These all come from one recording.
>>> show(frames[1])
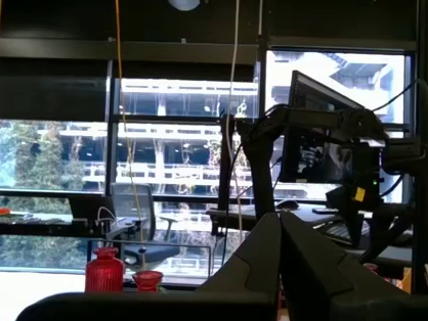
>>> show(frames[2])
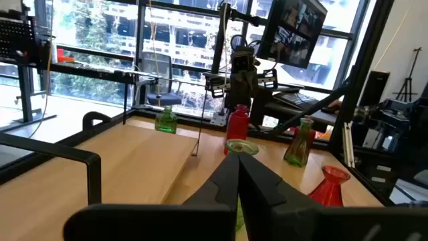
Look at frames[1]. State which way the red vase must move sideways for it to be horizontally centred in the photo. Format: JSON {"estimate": "right"}
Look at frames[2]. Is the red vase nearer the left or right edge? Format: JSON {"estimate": "right"}
